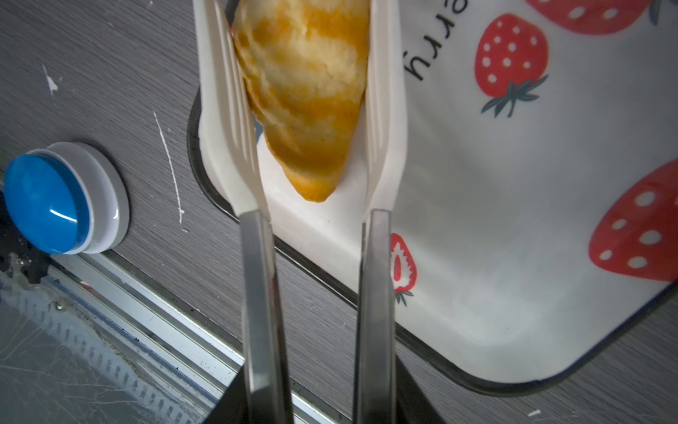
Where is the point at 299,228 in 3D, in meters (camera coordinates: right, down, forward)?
(-0.016, 0.009, 0.159)

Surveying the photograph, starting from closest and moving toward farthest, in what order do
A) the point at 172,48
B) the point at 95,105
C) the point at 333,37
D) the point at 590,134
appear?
the point at 333,37 < the point at 590,134 < the point at 172,48 < the point at 95,105

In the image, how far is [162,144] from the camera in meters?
0.18

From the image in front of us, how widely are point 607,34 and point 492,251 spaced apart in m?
0.11

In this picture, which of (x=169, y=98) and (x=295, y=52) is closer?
(x=295, y=52)

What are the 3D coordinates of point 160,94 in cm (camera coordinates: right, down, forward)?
(-11.6, -8.0, 17.0)

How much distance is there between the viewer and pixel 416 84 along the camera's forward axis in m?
0.13

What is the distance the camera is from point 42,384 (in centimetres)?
28.1

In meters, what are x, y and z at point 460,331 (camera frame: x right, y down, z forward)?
(0.089, 0.071, 0.154)

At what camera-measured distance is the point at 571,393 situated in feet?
0.50

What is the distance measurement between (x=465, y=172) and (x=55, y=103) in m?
0.31

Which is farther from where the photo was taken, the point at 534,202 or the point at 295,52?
the point at 534,202

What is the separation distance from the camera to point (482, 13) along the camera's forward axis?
0.12 m

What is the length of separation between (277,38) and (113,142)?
0.18m

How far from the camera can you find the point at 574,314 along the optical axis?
135mm

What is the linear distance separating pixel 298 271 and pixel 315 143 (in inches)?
3.85

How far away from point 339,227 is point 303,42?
9.7 cm

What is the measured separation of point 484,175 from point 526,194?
2.4 cm

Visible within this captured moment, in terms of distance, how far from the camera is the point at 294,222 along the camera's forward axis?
160 millimetres

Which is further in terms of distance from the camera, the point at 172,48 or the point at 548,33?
the point at 172,48

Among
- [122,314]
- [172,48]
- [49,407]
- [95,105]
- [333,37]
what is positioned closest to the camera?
[333,37]

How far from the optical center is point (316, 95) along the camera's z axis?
10.2 centimetres

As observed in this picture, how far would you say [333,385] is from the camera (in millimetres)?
193
